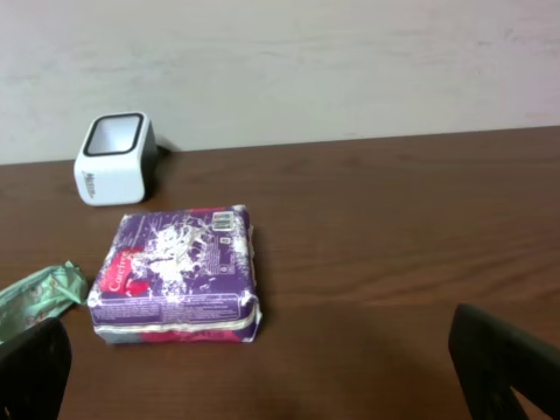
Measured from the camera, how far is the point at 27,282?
313mm

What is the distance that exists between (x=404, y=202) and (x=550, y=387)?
396 mm

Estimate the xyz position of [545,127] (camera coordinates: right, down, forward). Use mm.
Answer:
(401, -125, 602)

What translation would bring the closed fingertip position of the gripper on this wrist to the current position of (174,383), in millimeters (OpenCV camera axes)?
(-69, 91, 173)

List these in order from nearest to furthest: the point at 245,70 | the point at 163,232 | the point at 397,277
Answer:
the point at 163,232 → the point at 397,277 → the point at 245,70

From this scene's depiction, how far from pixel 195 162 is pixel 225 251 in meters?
0.311

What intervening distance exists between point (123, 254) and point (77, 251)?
14.8 centimetres

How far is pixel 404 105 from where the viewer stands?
574mm

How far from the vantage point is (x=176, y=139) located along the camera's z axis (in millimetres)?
598

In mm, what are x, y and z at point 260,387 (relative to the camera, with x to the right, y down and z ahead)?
(-14, 124, 262)

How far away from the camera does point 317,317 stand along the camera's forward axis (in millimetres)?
313

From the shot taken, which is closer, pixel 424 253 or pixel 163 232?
pixel 163 232

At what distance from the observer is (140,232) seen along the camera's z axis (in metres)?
0.320

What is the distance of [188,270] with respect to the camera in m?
0.281

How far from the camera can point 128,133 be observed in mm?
486

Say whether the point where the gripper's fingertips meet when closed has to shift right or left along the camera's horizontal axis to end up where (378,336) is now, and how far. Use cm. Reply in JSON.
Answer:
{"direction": "right", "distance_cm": 8.2}

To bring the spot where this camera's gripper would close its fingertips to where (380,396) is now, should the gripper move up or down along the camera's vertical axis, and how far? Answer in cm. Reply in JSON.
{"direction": "down", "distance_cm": 8.9}

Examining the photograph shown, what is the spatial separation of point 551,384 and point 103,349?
30.5 cm

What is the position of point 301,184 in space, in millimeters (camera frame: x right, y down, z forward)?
(27, -33, 500)

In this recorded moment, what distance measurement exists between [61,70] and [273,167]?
347mm

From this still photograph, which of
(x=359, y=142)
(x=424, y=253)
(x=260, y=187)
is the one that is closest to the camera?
(x=424, y=253)

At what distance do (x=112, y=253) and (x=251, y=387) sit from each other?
5.93 inches

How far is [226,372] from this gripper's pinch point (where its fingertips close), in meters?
0.200

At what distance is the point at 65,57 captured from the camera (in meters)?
0.524

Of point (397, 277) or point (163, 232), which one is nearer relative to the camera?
point (163, 232)

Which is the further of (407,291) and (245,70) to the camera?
(245,70)

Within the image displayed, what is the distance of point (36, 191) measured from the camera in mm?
530
